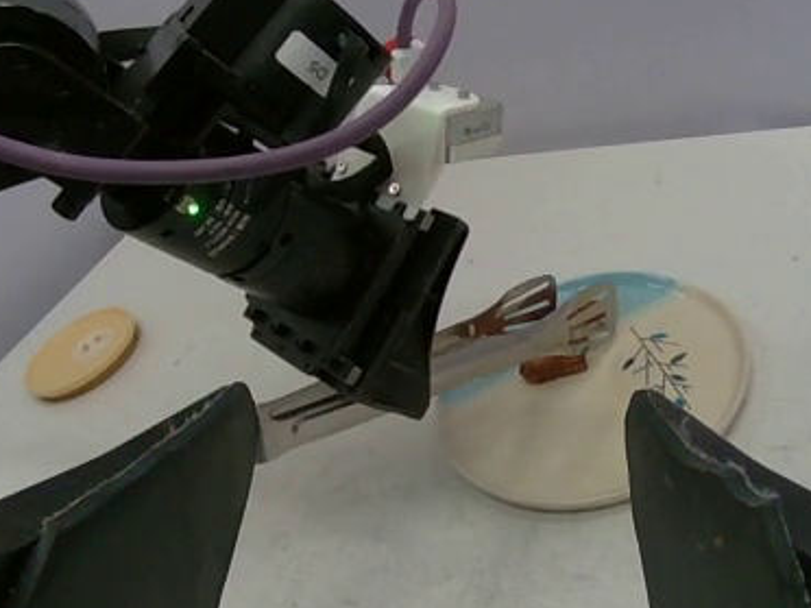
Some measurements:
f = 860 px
L/R of the plate near (539, 445) w.r.t. gripper = right
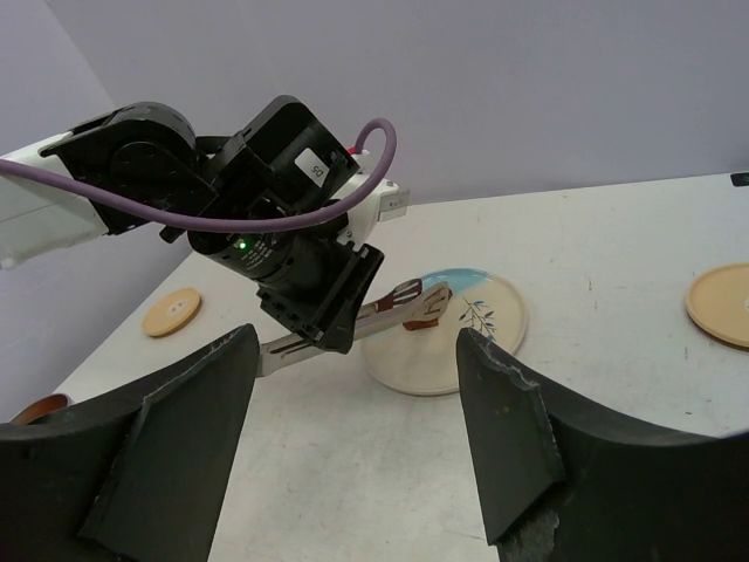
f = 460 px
L/R of the plate near (412, 362) w.r.t. gripper = right
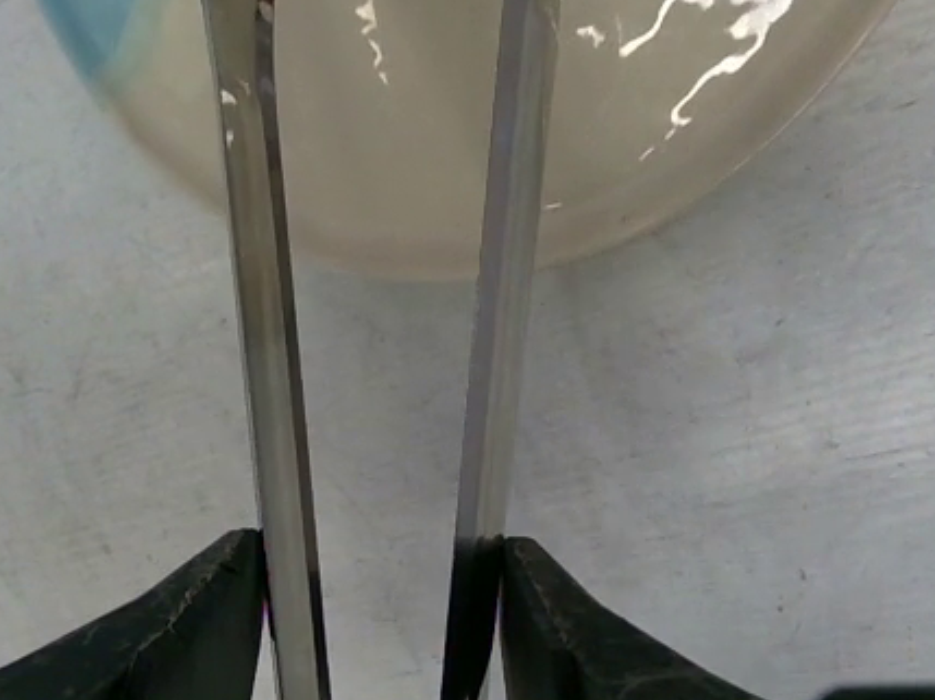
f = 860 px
L/R of the plate near (705, 33) w.r.t. gripper = right
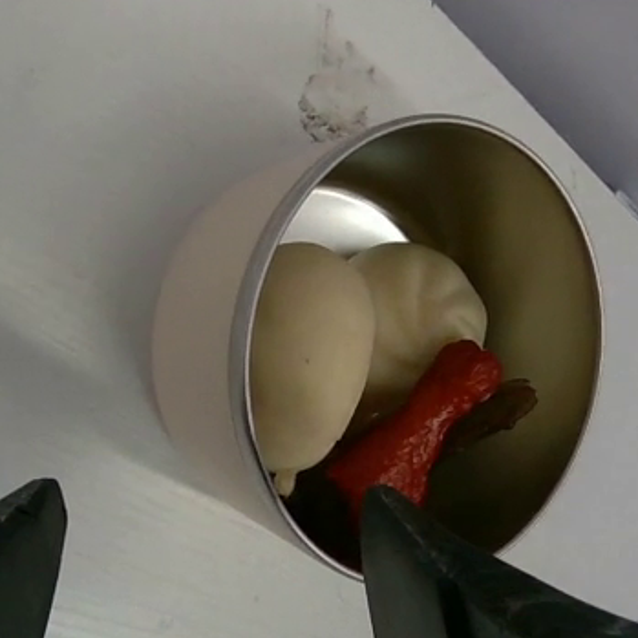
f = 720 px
L/R of the food near (315, 309) w.r.t. gripper = right
